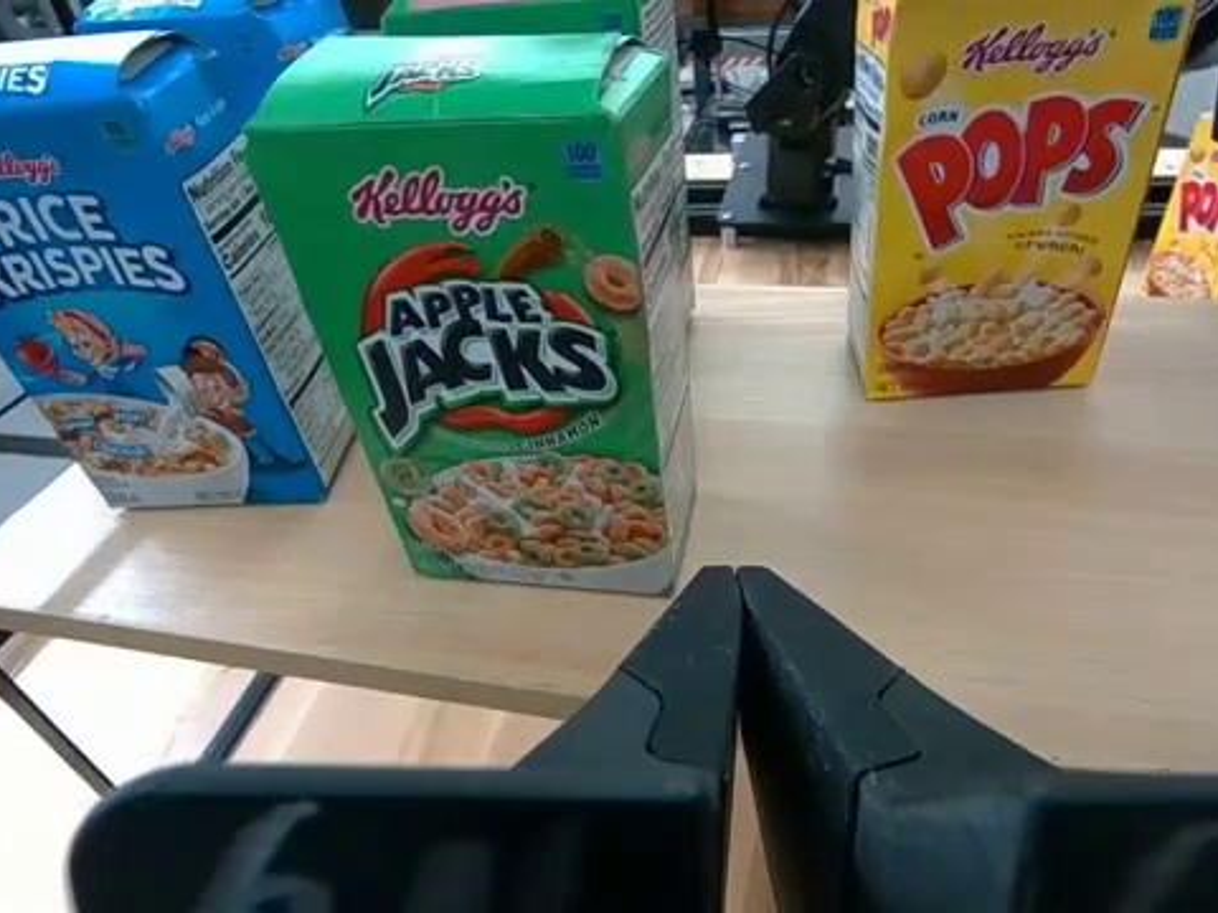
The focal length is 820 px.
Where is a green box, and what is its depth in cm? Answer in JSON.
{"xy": [468, 161], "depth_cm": 14.6}
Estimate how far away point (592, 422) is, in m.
0.182
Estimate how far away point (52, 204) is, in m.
0.190
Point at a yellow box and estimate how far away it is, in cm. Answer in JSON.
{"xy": [1013, 97], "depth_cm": 20.7}
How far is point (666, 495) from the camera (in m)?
0.197
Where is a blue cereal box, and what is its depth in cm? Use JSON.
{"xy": [49, 150], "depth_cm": 18.1}
